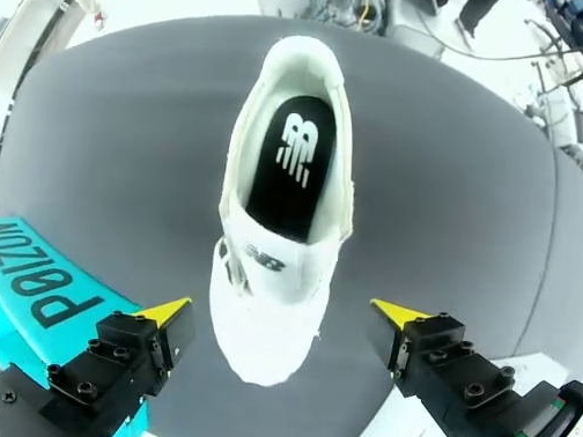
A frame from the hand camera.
Find the depth of the spot at pixel x=268, y=79. [millimetres]
Answer:
142
Estimate depth: the spot at pixel x=275, y=378. [millimetres]
Answer:
197
What's the distance between the spot at pixel x=123, y=346 and the spot at pixel x=222, y=165 in millimetres?
Answer:
203
Which is farther from the spot the photo was taken from, the spot at pixel x=415, y=98 or the spot at pixel x=123, y=346?
Answer:
spot at pixel x=415, y=98
distance camera the spot at pixel x=222, y=165
[millimetres]
Answer:
238
What depth would a depth sensor at the camera report for the spot at pixel x=448, y=227 in millimetres?
Answer:
231
